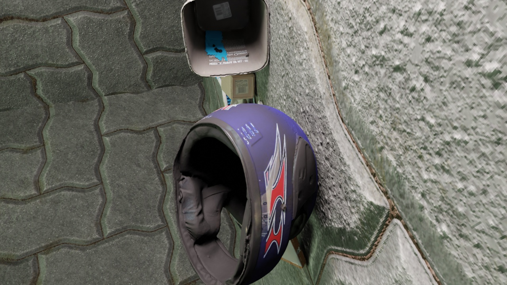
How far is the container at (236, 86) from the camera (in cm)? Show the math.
Endpoints: (221, 86), (255, 86)
Actual size ~ 10.6 cm
Size in the image = 255 - 221 = 34 px
Focal length ~ 360 px
Depth = focal length * actual size / size in the image = 360 * 10.6 / 34 = 112.2 cm
